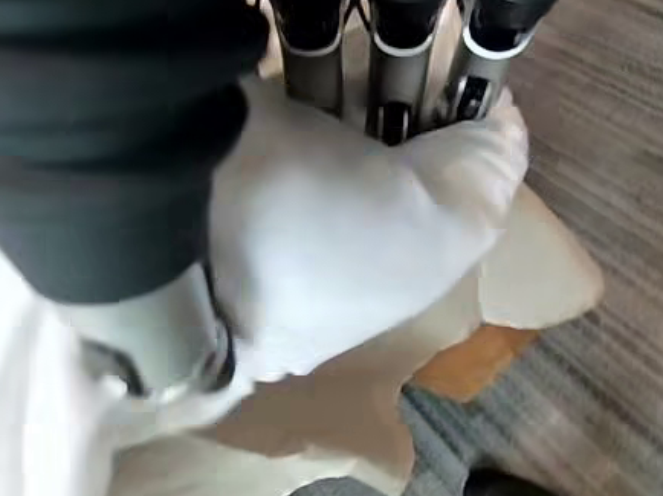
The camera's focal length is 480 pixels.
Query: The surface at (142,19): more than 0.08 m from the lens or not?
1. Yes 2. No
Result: 2.
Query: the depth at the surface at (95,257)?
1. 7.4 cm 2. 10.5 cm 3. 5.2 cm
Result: 1.
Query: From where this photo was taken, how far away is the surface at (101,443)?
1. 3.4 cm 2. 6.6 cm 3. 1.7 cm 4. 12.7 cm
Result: 4.
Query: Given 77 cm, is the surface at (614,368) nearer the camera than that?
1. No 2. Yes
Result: 2.
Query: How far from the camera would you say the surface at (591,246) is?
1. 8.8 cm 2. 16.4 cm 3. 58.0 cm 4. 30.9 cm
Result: 3.
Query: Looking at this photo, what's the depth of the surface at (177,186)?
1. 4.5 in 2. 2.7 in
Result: 2.
